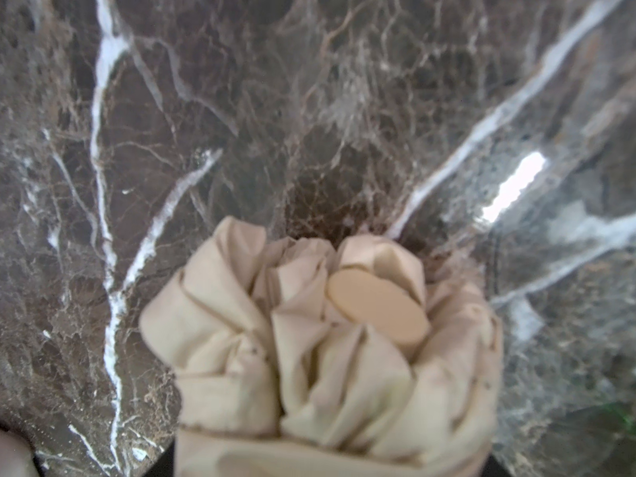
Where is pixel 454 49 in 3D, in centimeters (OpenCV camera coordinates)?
(3.3, -4.3, 6.6)

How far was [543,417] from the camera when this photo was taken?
92mm

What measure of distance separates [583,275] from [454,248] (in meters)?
0.033

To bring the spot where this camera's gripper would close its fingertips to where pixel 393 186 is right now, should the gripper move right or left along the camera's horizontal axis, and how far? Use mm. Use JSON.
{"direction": "right", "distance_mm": 20}

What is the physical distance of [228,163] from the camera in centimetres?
8.9

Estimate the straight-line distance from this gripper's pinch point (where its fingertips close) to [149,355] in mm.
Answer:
96

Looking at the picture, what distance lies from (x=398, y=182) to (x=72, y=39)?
0.118 metres

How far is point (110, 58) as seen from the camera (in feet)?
0.285

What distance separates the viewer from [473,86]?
0.221 feet

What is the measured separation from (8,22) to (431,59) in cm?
14.4

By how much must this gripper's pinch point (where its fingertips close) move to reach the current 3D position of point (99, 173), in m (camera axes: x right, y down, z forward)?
(-0.089, -0.075, 0.009)

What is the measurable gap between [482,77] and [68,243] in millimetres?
170

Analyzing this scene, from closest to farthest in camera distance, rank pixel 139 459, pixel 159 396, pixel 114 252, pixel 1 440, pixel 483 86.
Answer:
pixel 483 86 → pixel 114 252 → pixel 159 396 → pixel 139 459 → pixel 1 440

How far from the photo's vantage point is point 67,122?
0.326ft

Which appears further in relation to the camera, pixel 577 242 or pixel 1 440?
pixel 1 440

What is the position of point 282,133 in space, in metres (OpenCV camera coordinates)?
(-0.011, -0.030, 0.082)

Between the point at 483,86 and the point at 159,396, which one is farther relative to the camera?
the point at 159,396

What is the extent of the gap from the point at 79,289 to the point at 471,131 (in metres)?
0.177

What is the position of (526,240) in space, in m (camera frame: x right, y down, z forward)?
(0.058, 0.001, 0.076)

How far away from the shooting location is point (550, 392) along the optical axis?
0.088 meters

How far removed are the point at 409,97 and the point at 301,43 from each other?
3.2 cm

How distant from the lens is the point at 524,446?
9.7cm

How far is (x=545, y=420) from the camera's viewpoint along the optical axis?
0.092 m

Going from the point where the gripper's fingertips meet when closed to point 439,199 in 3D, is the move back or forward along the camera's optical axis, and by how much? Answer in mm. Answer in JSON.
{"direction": "back", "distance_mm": 17}

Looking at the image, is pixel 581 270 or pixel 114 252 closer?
pixel 581 270

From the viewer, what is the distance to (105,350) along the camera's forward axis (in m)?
0.140

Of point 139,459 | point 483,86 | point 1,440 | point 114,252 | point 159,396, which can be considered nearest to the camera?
point 483,86
